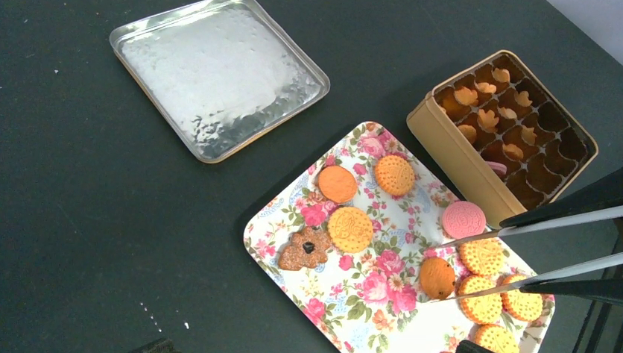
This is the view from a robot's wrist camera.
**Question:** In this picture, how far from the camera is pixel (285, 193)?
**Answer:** It's 32.4 cm away.

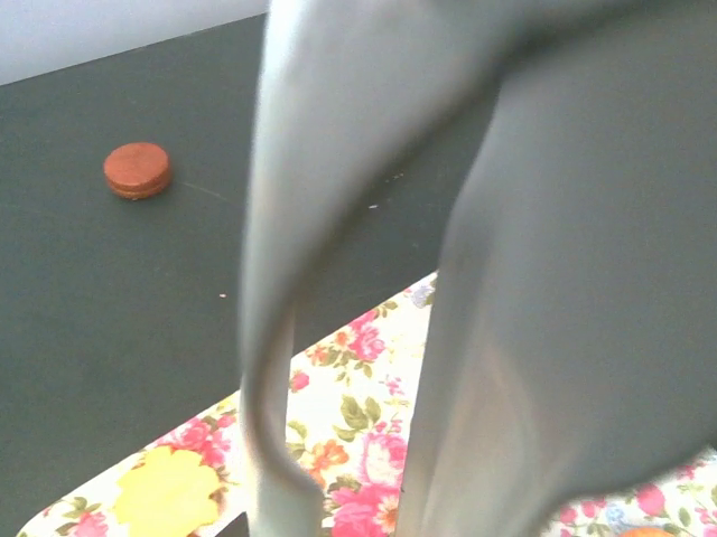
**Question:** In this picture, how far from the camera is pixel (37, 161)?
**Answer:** It's 34.1 cm away.

